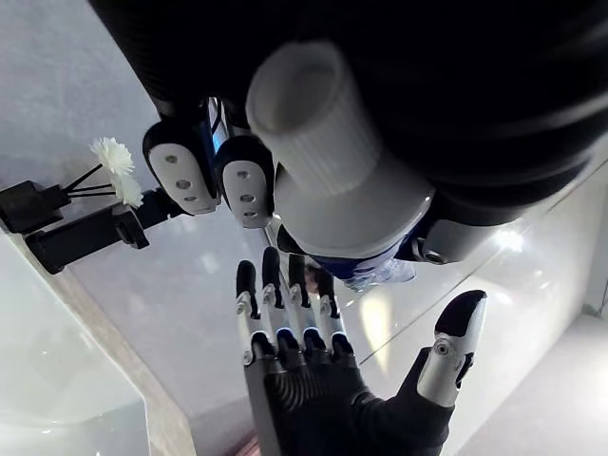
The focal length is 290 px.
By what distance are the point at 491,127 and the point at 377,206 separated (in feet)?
0.087

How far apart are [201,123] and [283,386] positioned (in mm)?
121

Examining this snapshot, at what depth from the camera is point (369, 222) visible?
0.069 metres

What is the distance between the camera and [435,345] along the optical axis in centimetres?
13.1

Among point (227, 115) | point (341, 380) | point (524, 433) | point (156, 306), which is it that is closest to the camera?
point (227, 115)

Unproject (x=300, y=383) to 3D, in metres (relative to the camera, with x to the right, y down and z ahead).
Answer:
(-0.005, 0.072, 0.140)

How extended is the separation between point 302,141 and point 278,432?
0.440 ft

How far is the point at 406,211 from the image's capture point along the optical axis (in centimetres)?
6.6

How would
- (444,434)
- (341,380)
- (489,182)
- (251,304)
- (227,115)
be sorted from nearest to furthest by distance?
(489,182), (227,115), (444,434), (341,380), (251,304)

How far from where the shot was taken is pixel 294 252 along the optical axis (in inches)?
5.10

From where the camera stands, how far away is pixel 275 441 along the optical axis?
0.131 meters

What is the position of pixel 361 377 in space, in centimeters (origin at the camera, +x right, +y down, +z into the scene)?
(2.6, 7.3, 14.7)

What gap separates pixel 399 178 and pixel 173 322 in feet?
2.271

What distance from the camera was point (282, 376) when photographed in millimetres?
142

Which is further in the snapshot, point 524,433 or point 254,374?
point 524,433

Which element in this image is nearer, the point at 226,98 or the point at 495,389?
the point at 226,98

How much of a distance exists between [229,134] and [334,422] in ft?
0.435

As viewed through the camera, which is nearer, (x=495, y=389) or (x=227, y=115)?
(x=227, y=115)

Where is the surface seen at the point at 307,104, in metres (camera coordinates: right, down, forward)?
(-0.001, -0.023, 0.051)

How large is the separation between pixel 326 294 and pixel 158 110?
5.26 inches

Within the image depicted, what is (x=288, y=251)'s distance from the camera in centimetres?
13.1

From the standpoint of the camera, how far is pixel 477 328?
0.134 meters

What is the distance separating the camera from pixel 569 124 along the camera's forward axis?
45 millimetres
